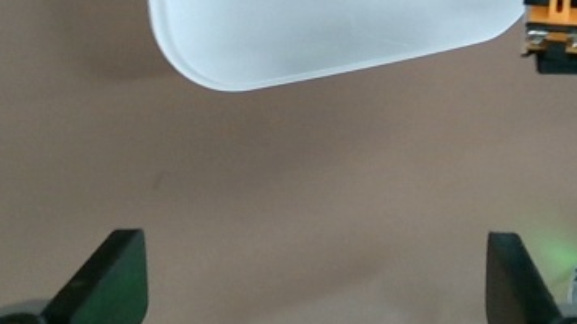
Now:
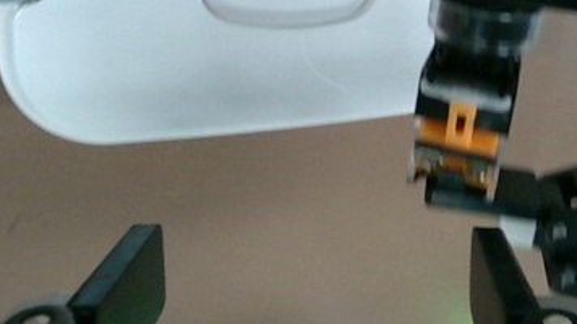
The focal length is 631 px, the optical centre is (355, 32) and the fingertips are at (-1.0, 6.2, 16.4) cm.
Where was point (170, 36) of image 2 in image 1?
out of view
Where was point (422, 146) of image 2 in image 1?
[531, 27]
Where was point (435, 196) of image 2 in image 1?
[544, 66]
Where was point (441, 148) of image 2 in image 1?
[546, 26]
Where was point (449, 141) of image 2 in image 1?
[552, 19]
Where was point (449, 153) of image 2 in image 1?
[553, 28]
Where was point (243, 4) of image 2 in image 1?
out of view
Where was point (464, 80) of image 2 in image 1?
out of view
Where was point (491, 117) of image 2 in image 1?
out of view
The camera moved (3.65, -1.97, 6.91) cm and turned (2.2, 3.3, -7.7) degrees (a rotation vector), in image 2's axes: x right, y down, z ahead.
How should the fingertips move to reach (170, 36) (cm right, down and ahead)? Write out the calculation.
Same point in image 1: out of view, so can't triangulate
Estimated depth ≈ 36.7 cm
Right of the camera = (x − centre x) × depth / focal length = (170 − 355) × 36.7 / 631 = -10.8 cm
Down from the camera = (y − centre y) × depth / focal length = (36 − 32) × 36.7 / 631 = 0.2 cm
Offset = (right, down, depth) − fingertips = (-10.8, 0.2, 36.7) − (-1.0, 6.2, 16.4) = (-9.8, -6.0, 20.3) cm
Between the fingers? no
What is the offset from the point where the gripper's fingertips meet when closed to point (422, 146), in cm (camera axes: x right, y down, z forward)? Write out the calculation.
Same point in image 1: (531, 27)
Lens distortion: small
Corrected for the turn = (531, 27) rotated by (-2.2, -3.3, 7.7) degrees = (490, 72)
Parallax in y = 72 − 146 = -74 px
Pixels from centre = 72 − 32 = 40 px
Depth = (focal length × move down − pixels from centre × move ahead) / parallax = (631 × (-1.97) − 40 × 6.91) / (-74) = (-1243.07 − 276.4) / (-74) = -1519.47 / (-74) = 20.5 cm
Right of the camera = (x − centre x) × depth / focal length = (422 − 355) × 20.5 / 631 = 2.2 cm
Down from the camera = (y − centre y) × depth / focal length = (146 − 32) × 20.5 / 631 = 3.7 cm
Offset = (right, down, depth) − fingertips = (2.2, 3.7, 20.5) − (-1.0, 6.2, 16.4) = (3.2, -2.5, 4.1) cm
Between the fingers? no
